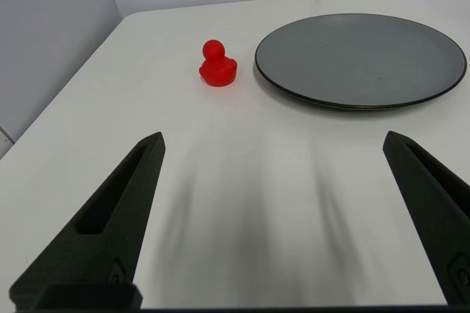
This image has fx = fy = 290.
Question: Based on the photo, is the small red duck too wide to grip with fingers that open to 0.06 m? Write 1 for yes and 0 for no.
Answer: 0

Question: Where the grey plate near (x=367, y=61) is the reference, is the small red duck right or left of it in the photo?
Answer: Left.

